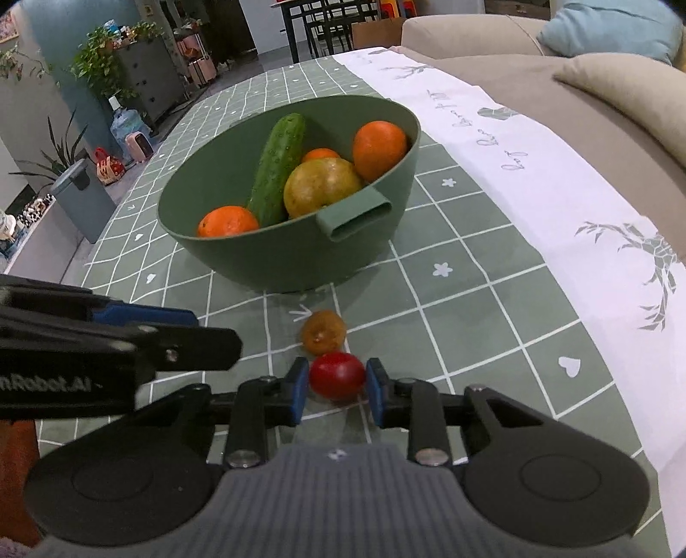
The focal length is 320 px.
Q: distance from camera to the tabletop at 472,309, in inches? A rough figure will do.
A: 7 inches
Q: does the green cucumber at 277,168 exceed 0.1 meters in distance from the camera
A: yes
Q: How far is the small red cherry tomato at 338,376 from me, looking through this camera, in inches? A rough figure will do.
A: 6 inches
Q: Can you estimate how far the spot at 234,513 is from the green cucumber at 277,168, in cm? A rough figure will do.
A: 25 centimeters
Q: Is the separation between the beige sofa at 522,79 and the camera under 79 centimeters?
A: yes
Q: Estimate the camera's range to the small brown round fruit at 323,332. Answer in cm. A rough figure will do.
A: 18 centimeters
